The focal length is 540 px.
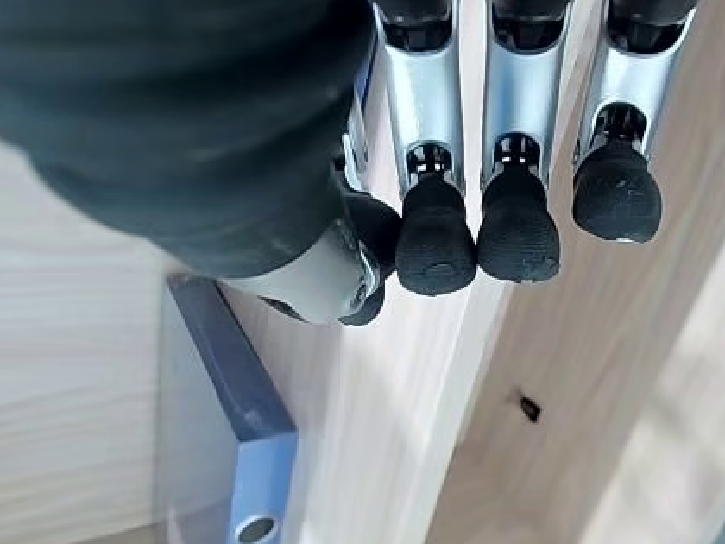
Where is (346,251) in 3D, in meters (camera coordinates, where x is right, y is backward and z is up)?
(-0.003, -0.098, 0.004)

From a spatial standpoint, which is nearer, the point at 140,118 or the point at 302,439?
the point at 140,118

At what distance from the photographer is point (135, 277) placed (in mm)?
420

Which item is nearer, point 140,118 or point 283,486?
point 140,118

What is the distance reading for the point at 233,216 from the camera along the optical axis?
6.7cm

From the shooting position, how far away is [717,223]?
0.488 meters

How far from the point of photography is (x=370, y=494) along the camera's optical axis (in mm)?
233

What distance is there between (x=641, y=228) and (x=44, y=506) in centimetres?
53.3

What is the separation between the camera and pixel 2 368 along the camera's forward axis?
40.6cm

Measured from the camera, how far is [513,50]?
110mm

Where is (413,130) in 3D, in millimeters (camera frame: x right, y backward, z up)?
(11, -121, 32)

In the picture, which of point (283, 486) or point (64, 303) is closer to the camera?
point (283, 486)

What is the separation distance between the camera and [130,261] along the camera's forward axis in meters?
0.413

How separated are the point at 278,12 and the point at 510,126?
3.11 inches

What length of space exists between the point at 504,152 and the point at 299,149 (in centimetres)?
6.9

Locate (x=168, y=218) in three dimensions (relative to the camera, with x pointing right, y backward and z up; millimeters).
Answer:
(-23, -66, 6)

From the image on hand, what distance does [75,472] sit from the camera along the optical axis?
1.572 ft

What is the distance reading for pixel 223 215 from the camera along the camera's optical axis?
6.7cm

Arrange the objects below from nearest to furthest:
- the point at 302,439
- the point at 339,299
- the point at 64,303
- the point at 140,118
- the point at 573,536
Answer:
the point at 140,118 < the point at 339,299 < the point at 302,439 < the point at 64,303 < the point at 573,536

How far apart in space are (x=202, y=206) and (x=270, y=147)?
1.0cm

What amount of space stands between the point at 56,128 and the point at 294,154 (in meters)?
0.024

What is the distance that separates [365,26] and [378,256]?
53mm

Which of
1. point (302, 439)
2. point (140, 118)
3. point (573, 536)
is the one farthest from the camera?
point (573, 536)
